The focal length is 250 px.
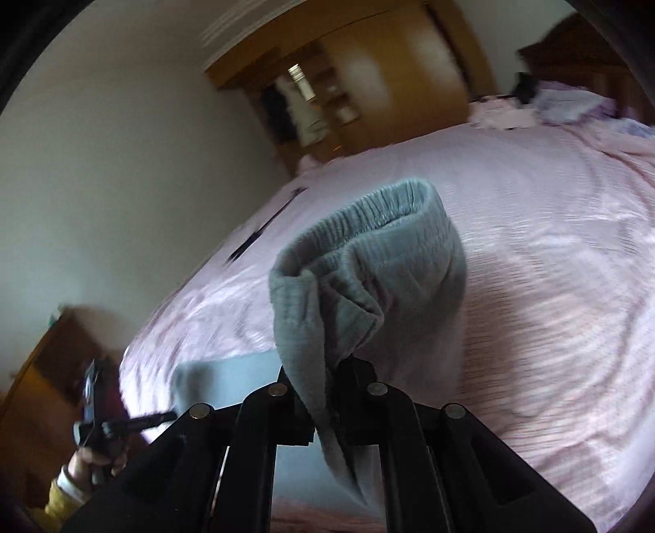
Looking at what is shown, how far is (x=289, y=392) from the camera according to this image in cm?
7.7

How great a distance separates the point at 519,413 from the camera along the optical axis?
14.2cm

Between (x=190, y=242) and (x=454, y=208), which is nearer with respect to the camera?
(x=454, y=208)

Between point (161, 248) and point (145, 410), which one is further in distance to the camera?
point (161, 248)

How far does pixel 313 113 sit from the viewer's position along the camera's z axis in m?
2.64

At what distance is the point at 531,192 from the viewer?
1.192ft

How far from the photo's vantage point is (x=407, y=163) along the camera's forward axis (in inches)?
34.54

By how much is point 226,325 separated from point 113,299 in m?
1.57

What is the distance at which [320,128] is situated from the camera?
275.1cm

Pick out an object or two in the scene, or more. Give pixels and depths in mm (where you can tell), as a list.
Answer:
- wooden cabinet (37,389)
- bed cover (532,245): 272 mm
- ribbed elastic waistband (368,229)

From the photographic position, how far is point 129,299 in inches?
56.58

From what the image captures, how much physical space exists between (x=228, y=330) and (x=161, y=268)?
5.603 ft

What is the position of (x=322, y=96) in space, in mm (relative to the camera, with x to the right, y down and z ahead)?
(-77, -2261, 2593)

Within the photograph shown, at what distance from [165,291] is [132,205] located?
76.2 cm

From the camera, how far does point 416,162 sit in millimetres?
834

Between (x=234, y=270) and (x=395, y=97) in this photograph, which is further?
(x=395, y=97)

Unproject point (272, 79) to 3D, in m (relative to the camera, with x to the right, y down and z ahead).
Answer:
(-0.753, -2.616, 2.556)

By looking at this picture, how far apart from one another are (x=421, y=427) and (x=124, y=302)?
2.03 metres
